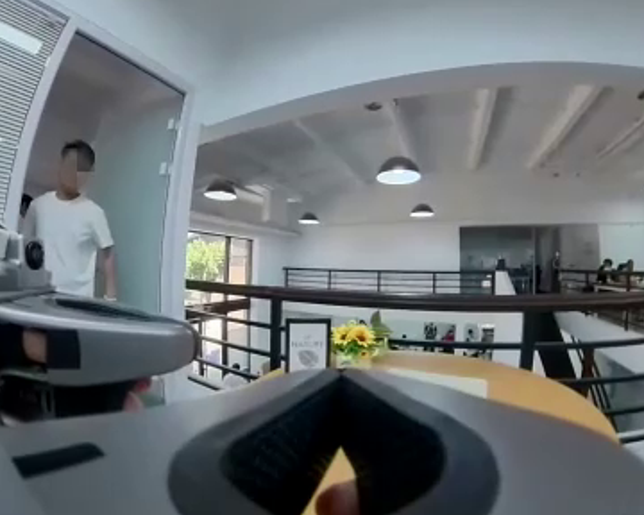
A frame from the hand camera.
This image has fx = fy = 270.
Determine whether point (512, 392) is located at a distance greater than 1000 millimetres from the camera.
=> no
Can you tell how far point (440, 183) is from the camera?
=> 5582 millimetres
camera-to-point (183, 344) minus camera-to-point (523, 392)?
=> -508 millimetres
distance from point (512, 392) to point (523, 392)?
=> 33 millimetres
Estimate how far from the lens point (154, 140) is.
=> 1636 millimetres
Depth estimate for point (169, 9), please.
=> 1340 millimetres
